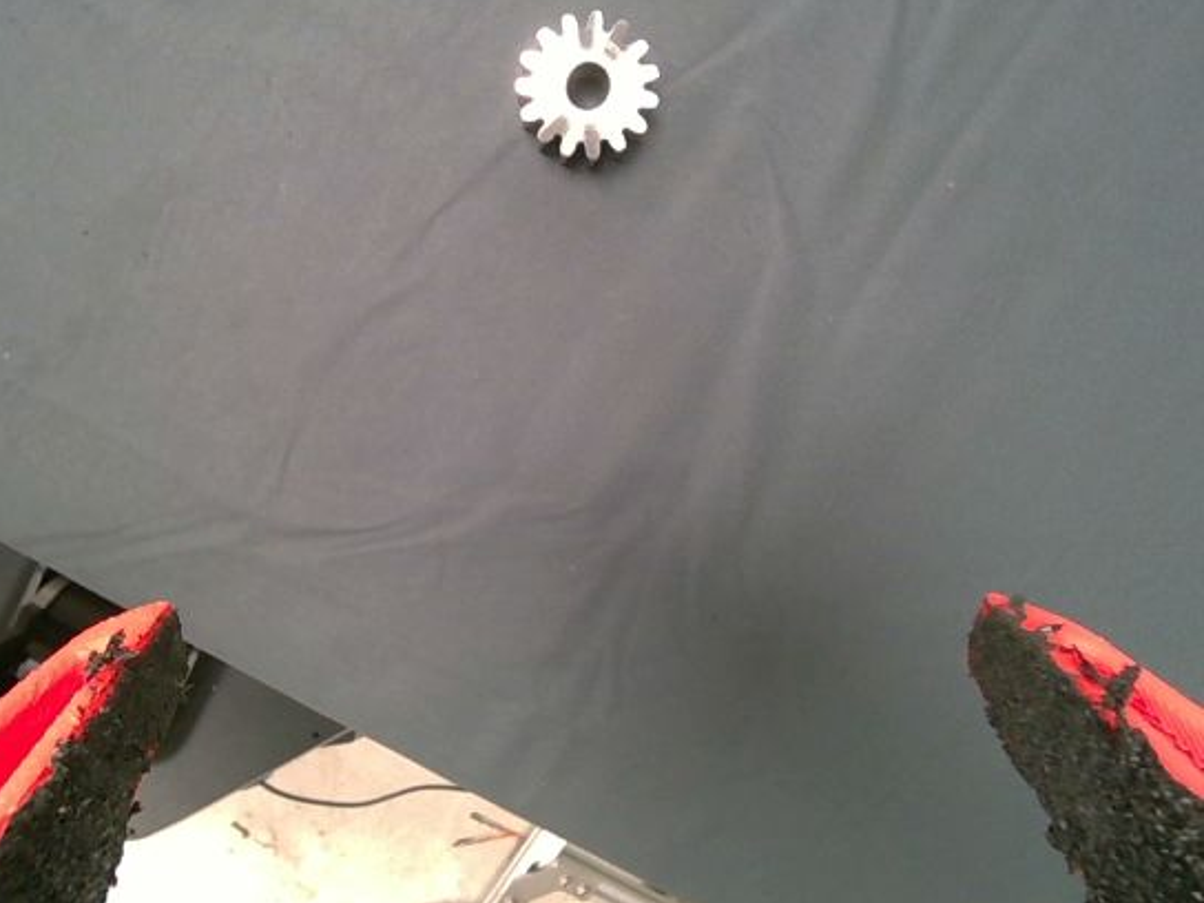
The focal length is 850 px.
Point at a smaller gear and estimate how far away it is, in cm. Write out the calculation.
Pixel: (587, 94)
Endpoints: (541, 28), (627, 133)
Size in pixels = sqrt((627 - 541)^2 + (133 - 28)^2) = 136 px
Real size: about 4.9 cm
Distance from the camera = focal length * real size / size in pixels = 850 * 4.9 / 136 = 30.6 cm
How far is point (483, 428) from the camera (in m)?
0.358
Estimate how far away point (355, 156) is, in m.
0.338
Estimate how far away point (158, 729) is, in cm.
9.3
